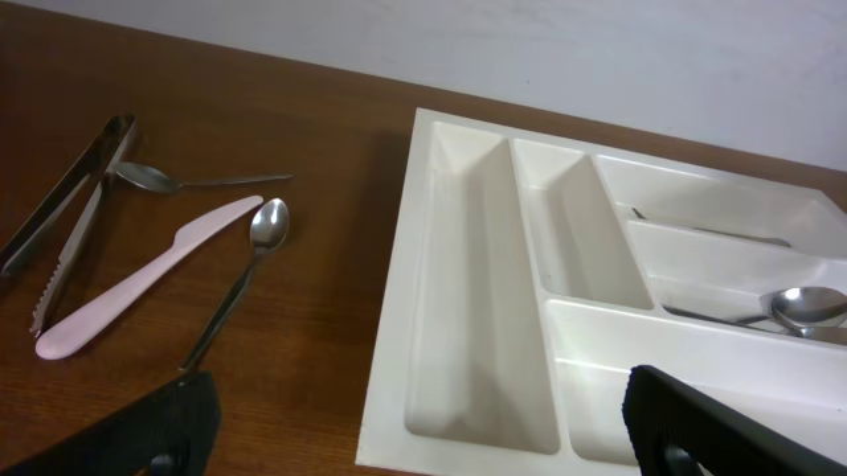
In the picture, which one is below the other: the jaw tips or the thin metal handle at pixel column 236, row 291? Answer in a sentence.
In the picture, the jaw tips are below the thin metal handle at pixel column 236, row 291.
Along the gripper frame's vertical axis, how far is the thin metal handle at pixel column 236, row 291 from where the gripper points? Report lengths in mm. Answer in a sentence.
The up/down offset of the thin metal handle at pixel column 236, row 291 from the tool axis, in the gripper's own frame, is 81 mm down.
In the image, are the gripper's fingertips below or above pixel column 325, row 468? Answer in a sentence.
The gripper's fingertips appear above pixel column 325, row 468 in the image.
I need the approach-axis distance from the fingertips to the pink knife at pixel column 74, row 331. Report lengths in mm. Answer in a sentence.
The along-axis distance from the fingertips to the pink knife works out to 114 mm.
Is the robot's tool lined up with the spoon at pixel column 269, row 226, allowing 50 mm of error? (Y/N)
N
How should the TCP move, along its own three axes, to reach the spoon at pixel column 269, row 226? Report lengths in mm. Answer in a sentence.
Using the gripper's own axes, the move from the fingertips to the spoon at pixel column 269, row 226 is 111 mm to the left, 55 mm down and 209 mm forward.
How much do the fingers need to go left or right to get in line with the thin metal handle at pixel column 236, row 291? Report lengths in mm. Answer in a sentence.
The side offset from the fingertips to the thin metal handle at pixel column 236, row 291 works out to 122 mm to the left.
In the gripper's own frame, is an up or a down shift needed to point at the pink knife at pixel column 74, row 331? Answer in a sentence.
For pointing at the pink knife at pixel column 74, row 331, the required vertical shift in the gripper frame is down.
